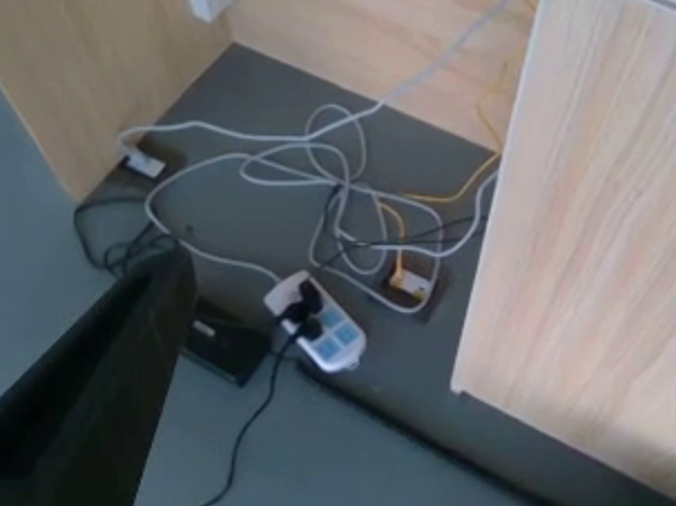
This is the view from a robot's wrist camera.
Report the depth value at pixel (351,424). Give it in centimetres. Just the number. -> 105.0
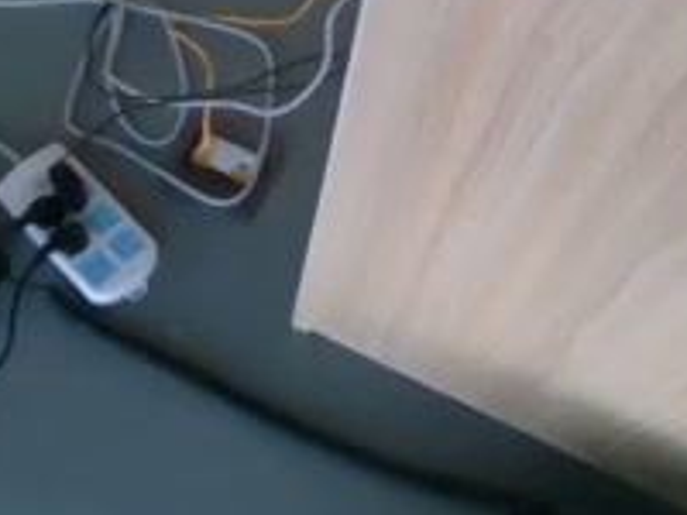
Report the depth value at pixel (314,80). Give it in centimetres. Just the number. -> 114.8
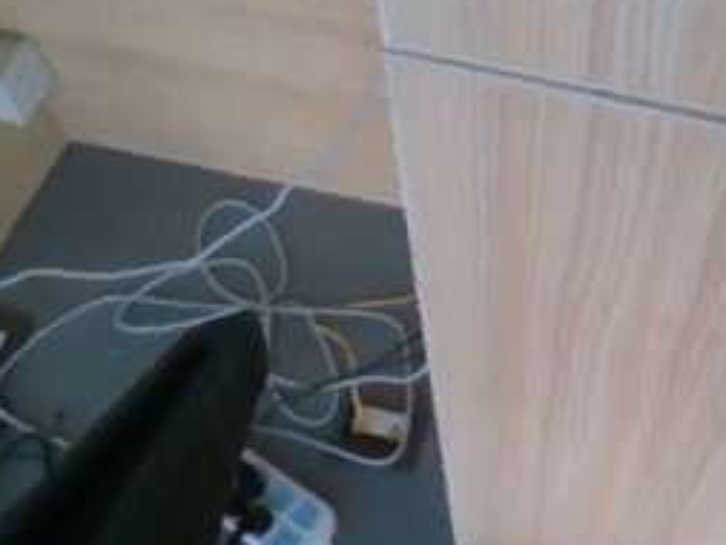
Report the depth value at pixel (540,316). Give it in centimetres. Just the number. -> 54.8
